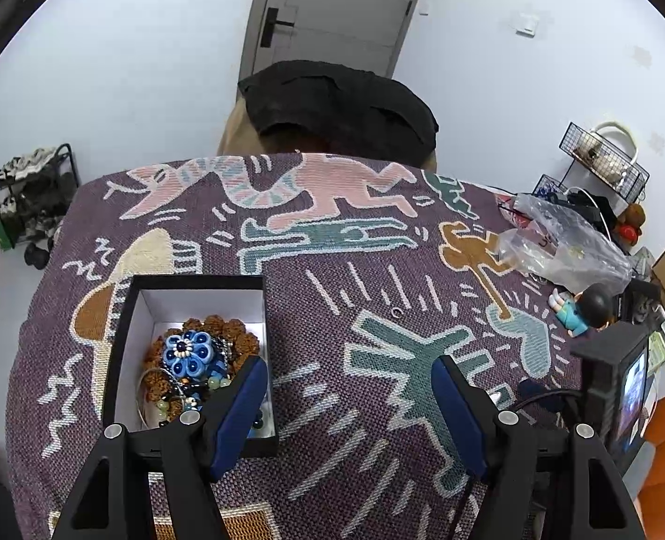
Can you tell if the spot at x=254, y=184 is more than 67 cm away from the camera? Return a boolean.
false

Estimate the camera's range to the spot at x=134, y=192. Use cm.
33 cm

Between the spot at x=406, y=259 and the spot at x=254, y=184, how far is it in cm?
24 cm

